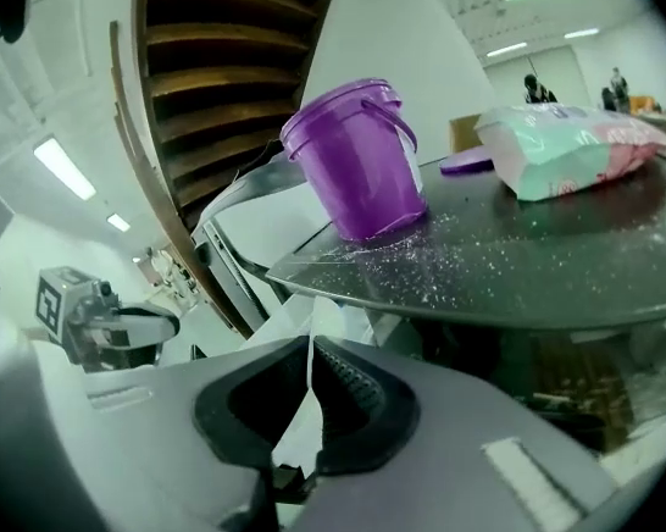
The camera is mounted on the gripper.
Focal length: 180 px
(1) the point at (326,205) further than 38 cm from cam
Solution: no
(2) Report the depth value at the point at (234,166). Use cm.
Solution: 138.0
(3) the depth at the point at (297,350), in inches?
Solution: 3.8
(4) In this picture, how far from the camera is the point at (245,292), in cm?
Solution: 67.8
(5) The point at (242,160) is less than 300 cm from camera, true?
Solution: yes
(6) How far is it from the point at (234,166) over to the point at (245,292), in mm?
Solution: 1335
